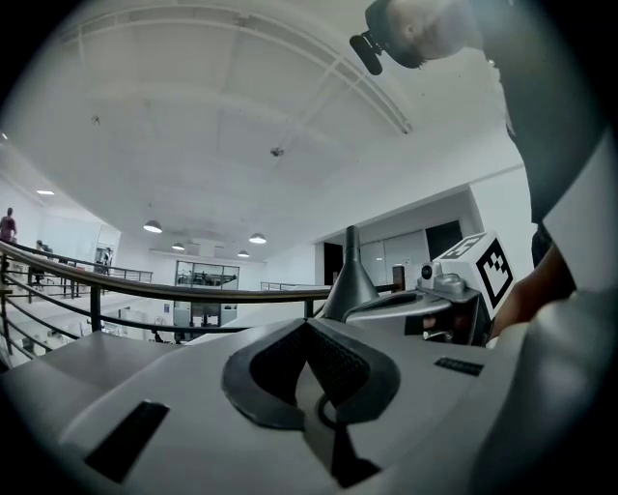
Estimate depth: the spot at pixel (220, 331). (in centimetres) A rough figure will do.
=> about 72 centimetres
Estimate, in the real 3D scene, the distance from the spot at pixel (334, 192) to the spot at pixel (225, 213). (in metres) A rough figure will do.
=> about 3.82 metres
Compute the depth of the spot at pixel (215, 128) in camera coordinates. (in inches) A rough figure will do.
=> about 76 inches
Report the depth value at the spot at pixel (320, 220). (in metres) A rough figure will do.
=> about 3.62 metres
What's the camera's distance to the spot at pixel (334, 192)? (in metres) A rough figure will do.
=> about 3.25 metres
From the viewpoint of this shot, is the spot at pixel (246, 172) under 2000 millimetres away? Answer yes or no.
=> no
